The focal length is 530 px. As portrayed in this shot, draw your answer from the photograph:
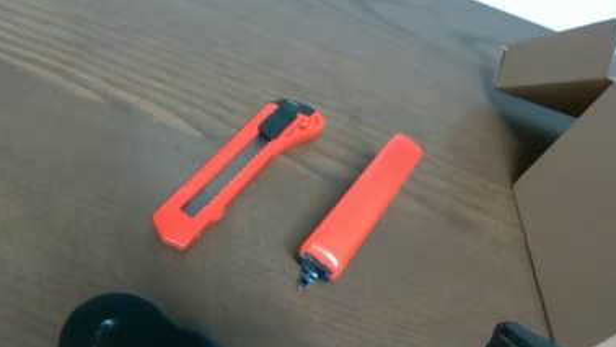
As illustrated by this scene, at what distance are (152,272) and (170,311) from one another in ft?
0.070

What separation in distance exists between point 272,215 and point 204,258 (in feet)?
0.165

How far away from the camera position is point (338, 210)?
10.69 inches

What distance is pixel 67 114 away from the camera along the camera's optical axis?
0.937 feet

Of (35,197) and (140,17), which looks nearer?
(35,197)

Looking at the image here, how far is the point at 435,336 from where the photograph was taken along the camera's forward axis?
284mm

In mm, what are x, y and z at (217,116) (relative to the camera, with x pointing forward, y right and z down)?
(331, -58, -36)

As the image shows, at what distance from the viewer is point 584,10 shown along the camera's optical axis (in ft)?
2.014

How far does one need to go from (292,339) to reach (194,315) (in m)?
0.047

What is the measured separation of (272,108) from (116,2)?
14.8 cm

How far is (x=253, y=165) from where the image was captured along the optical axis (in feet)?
0.980

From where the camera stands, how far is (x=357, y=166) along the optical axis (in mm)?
348

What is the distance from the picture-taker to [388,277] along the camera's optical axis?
0.297m

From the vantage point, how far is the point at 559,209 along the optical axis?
343 mm

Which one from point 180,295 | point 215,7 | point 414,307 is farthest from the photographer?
point 215,7

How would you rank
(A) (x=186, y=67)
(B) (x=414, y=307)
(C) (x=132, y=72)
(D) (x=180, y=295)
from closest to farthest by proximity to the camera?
(D) (x=180, y=295)
(B) (x=414, y=307)
(C) (x=132, y=72)
(A) (x=186, y=67)

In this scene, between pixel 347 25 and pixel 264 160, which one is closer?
pixel 264 160

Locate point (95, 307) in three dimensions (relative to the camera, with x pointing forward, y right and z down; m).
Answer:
(0.204, -0.086, 0.054)

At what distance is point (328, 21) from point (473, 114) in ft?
0.465

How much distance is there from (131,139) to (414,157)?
0.529 feet

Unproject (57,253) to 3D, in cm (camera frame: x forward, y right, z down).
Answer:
(23.1, -11.5, 3.7)

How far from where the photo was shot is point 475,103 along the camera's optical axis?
455mm

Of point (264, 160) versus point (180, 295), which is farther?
point (264, 160)
